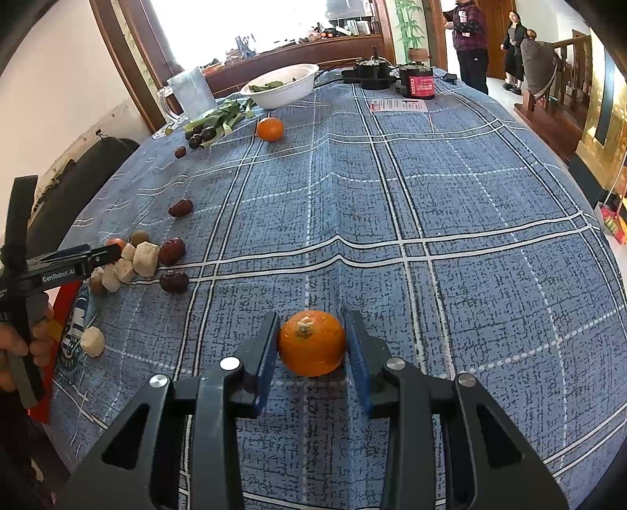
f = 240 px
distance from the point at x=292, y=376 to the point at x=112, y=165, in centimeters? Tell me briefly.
From the point at x=292, y=376 to the point at x=112, y=165 it is 147.0 centimetres.
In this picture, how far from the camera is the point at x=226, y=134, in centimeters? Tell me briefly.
The point at x=226, y=134 appears at a camera distance of 34.0 centimetres.
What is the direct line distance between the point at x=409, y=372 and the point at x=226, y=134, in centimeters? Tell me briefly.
distance from the point at x=409, y=372 to the point at x=226, y=134 is roughly 40.0 centimetres
